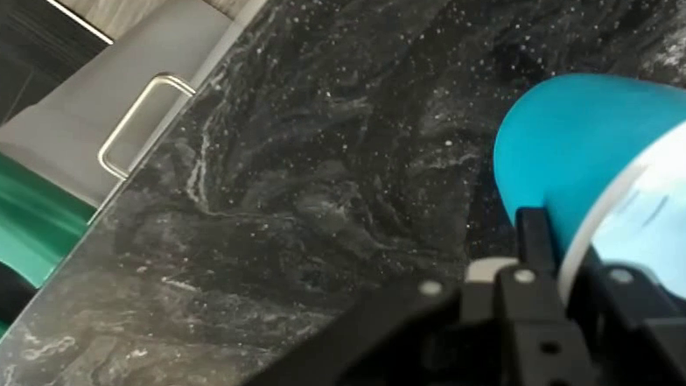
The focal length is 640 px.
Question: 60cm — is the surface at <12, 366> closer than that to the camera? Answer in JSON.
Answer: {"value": true}

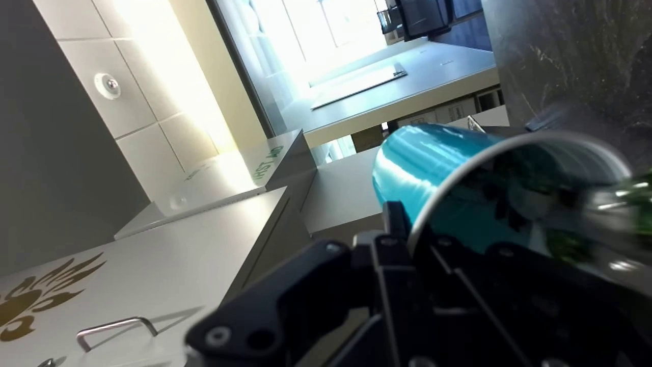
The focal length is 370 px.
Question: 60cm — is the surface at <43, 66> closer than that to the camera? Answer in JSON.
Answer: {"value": false}

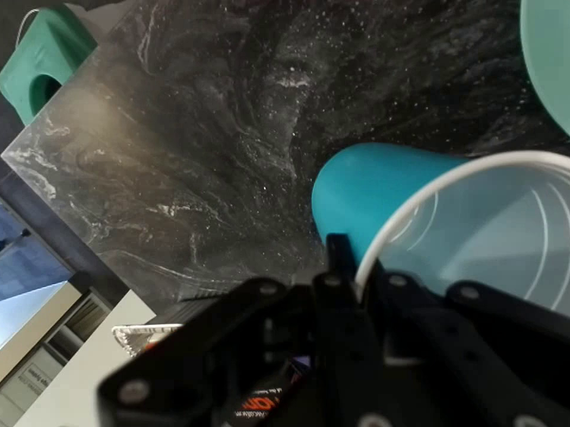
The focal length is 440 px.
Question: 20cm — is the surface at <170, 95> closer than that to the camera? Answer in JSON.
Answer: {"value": false}

